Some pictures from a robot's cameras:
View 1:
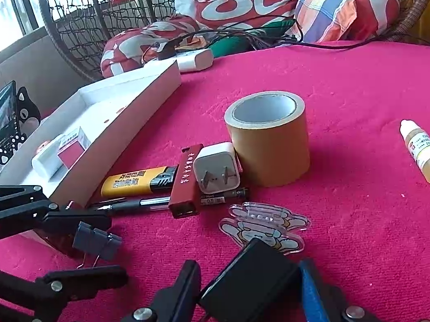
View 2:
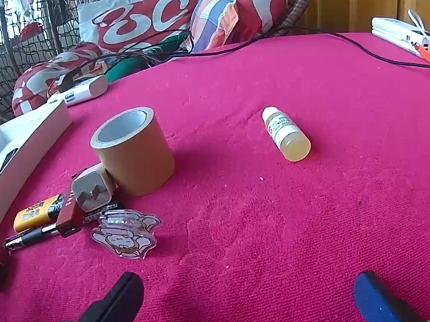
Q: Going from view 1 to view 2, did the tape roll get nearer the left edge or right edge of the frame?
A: Left edge.
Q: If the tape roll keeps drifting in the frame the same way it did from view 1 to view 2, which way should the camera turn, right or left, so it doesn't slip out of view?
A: Left.
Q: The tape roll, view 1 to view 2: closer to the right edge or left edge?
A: Left edge.
